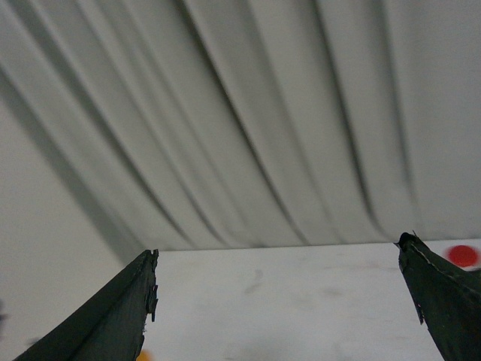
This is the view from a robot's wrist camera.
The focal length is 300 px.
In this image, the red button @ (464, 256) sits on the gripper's right.
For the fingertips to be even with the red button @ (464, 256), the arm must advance 21 centimetres.
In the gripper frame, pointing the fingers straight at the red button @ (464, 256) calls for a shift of 28 centimetres to the right and 20 centimetres down.
